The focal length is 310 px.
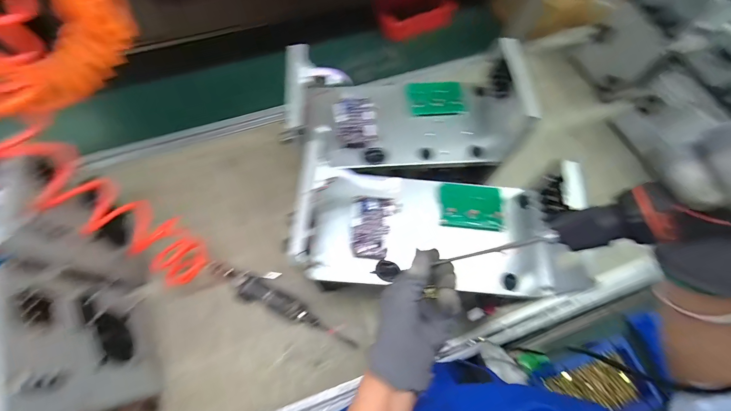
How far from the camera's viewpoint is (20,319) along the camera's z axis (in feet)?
1.184

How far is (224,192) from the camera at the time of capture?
743 mm

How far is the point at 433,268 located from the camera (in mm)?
334

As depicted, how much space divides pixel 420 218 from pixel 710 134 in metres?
0.595

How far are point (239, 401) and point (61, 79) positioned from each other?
572mm

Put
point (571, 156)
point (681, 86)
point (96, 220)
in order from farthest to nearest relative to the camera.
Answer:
point (571, 156) > point (681, 86) > point (96, 220)

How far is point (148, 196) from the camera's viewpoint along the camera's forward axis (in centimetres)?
67.8

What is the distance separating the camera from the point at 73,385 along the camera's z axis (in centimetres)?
39.1

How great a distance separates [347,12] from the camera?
0.911 m

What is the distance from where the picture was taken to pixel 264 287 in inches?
23.43

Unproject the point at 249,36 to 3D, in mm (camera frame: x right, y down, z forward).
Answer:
(-369, -536, 993)

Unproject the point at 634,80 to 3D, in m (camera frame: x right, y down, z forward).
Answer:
(0.637, -0.295, 0.738)

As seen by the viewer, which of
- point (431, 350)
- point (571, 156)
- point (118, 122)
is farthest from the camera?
point (118, 122)

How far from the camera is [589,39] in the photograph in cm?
81.3

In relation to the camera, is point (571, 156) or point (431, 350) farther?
point (571, 156)

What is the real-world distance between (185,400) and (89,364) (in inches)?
7.54

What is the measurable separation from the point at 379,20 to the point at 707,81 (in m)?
0.748

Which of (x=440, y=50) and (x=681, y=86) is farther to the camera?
(x=440, y=50)

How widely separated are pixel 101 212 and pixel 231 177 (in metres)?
0.326

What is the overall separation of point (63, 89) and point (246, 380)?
1.770 feet

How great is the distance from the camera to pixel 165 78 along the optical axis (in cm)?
95.9

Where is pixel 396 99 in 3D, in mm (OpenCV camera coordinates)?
(62, -211, 624)

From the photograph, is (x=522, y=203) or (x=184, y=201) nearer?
(x=522, y=203)
